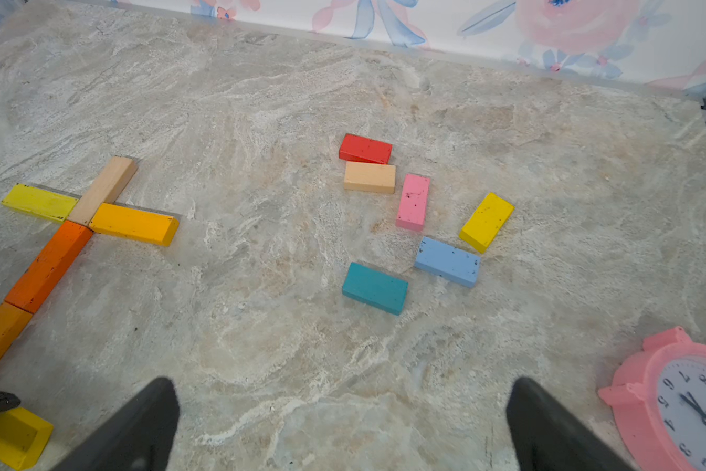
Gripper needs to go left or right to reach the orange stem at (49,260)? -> Left
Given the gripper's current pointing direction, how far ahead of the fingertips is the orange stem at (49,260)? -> Approximately 23.5 cm
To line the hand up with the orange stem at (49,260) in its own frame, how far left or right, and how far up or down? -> Left by 31.1 cm; down by 13.2 cm
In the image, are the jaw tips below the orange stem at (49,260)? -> Yes
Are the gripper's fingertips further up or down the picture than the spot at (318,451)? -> Up
